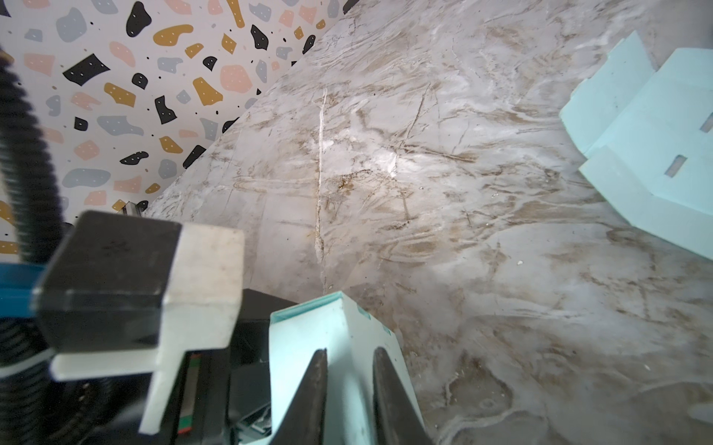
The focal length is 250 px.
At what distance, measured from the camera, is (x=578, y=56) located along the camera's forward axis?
254mm

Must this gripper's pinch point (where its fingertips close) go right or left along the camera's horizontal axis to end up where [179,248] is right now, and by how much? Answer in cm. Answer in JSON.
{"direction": "left", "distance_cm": 5.3}

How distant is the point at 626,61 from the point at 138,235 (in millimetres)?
325

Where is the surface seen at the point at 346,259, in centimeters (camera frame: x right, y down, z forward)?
(-0.4, 3.6, 24.1)

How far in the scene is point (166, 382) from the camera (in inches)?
3.50

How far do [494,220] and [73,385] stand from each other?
27.1 centimetres

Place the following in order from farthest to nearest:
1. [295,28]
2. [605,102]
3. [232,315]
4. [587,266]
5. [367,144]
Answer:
[295,28] → [367,144] → [605,102] → [587,266] → [232,315]

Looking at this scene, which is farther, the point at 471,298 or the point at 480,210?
the point at 480,210

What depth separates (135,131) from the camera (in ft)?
1.502

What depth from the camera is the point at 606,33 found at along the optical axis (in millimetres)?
254

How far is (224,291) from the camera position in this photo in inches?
2.98

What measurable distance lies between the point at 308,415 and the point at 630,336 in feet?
0.626

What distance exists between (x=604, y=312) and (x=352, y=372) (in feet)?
0.543

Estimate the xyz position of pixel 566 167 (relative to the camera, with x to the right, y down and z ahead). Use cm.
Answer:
(17.7, -4.0, 20.4)

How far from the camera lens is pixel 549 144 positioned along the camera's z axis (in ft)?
0.720

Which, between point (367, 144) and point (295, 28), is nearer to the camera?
point (367, 144)

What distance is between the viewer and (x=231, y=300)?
0.076m

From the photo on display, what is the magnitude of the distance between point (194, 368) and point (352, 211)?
0.598 ft

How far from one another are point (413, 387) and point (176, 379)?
14.1cm

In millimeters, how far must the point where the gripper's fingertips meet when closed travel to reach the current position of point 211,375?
72

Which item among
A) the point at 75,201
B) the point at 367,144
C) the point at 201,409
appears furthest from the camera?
the point at 75,201

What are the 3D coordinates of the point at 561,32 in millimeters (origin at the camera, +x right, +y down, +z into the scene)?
(235, -196, 278)

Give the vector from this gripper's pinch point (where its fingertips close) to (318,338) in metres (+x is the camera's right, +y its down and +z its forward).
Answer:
(-0.013, -0.003, 0.013)

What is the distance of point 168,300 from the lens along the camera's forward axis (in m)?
0.068

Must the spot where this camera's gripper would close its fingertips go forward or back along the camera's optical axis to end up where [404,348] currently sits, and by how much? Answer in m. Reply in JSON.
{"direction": "forward", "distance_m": 0.090}

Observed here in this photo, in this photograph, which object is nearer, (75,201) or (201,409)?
(201,409)

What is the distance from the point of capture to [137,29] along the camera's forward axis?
408 mm
